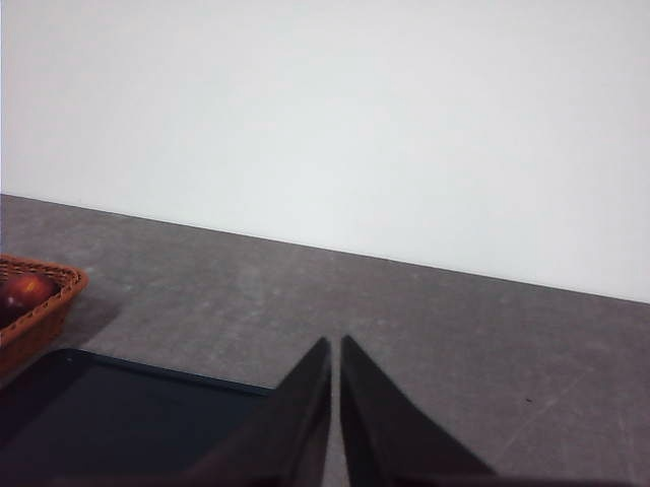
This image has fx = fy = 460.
[request] hey which is further back, point column 37, row 170 or point column 450, row 153
[reply] point column 37, row 170
[request] which of point column 231, row 56 and point column 46, row 471 does the camera see from farther away
[reply] point column 231, row 56
[request] Check whether the distance from the camera to point column 440, row 86 is below 0.3 m. Yes or no?
[reply] no
